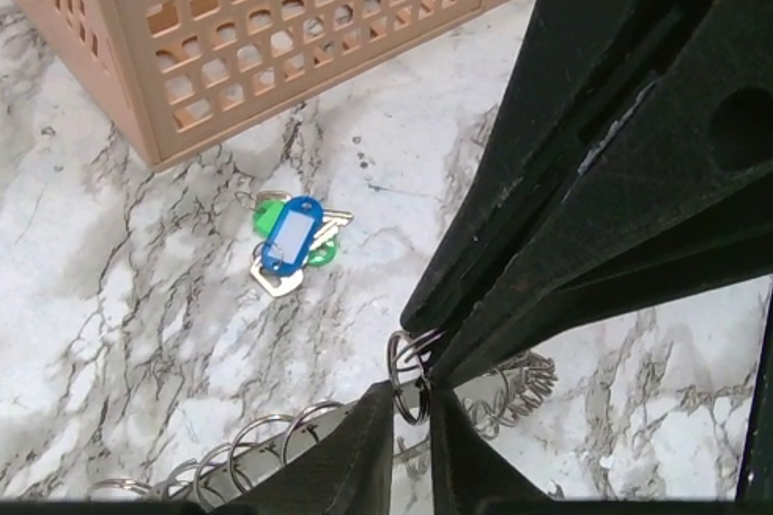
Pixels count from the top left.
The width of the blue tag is 0.021 m.
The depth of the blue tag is 0.320 m.
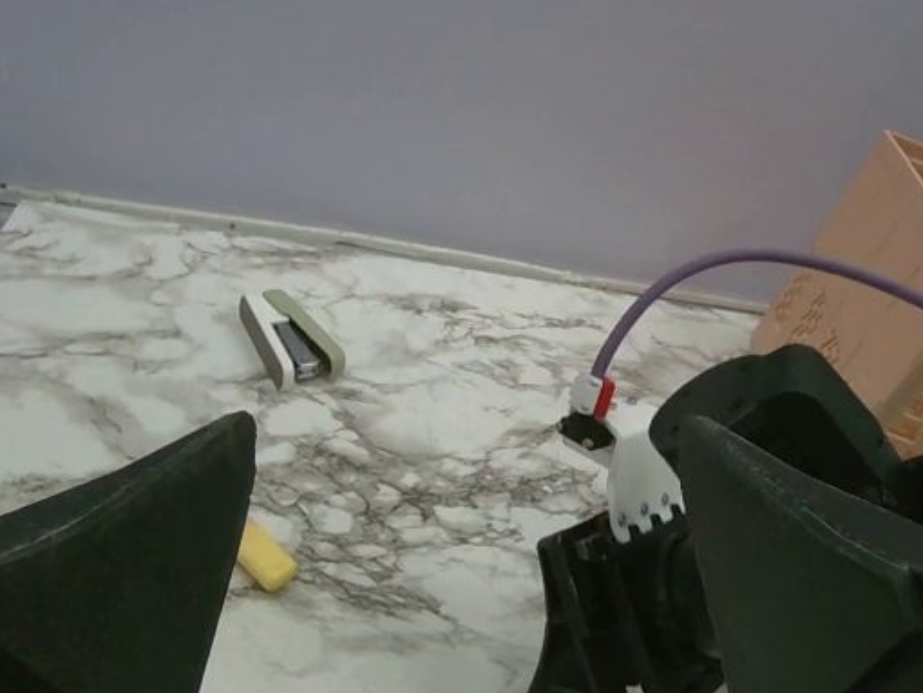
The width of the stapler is 0.051 m.
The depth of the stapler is 0.577 m.
